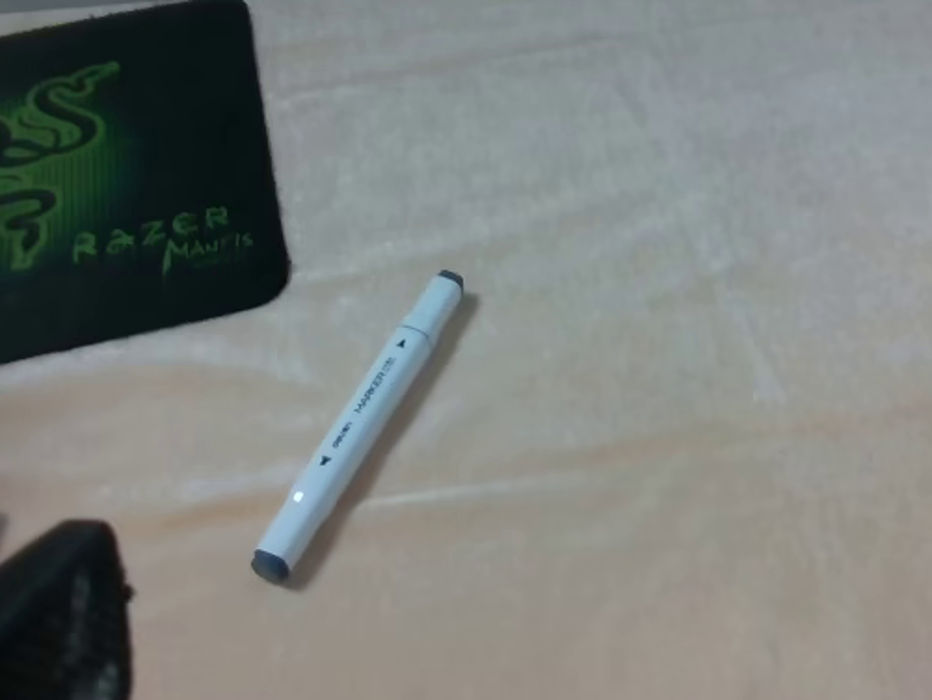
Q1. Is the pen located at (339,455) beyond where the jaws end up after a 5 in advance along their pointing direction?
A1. Yes.

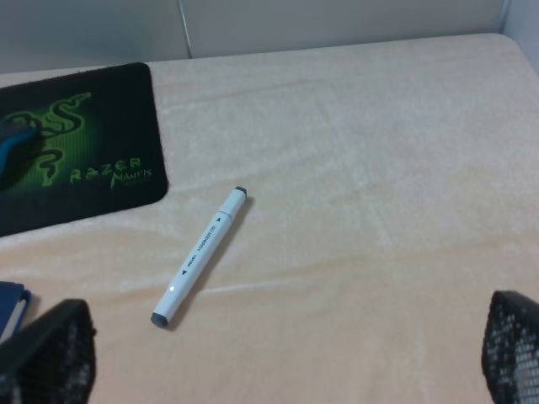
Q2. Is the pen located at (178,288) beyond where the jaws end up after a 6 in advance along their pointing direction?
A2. Yes.

